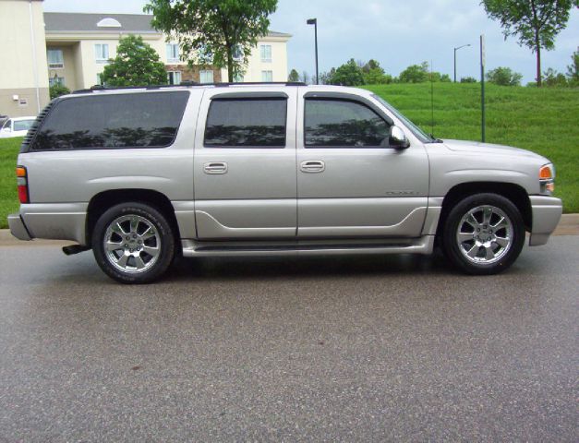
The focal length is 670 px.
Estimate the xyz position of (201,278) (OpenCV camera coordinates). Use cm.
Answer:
(-93, 60, 711)

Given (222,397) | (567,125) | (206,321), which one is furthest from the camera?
(567,125)

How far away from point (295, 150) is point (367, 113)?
2.81 ft

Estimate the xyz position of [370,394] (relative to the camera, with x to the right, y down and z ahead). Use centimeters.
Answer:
(47, 101, 391)

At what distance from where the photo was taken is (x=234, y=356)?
4605mm

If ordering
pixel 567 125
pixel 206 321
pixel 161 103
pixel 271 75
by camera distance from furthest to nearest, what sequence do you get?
1. pixel 271 75
2. pixel 567 125
3. pixel 161 103
4. pixel 206 321

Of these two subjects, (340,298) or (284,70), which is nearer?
(340,298)

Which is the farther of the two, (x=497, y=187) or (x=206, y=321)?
(x=497, y=187)

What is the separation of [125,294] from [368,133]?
2.88 m

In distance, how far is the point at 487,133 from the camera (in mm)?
17094

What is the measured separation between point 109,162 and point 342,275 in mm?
2635

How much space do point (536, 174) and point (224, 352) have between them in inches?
149

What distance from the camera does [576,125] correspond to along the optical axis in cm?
1758

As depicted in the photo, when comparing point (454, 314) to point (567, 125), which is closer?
point (454, 314)

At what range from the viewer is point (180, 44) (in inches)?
738

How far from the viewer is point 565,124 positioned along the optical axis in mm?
18000

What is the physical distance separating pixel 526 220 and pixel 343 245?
6.36 ft

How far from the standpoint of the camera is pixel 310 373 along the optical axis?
4258 mm

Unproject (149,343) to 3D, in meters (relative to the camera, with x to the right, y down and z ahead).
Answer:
(-1.03, 0.90, 4.94)

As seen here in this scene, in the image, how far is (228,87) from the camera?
6.88 m

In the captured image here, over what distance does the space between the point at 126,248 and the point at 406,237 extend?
2839mm

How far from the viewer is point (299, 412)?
12.1 ft

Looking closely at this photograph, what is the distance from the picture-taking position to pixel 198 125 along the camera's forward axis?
6723 millimetres
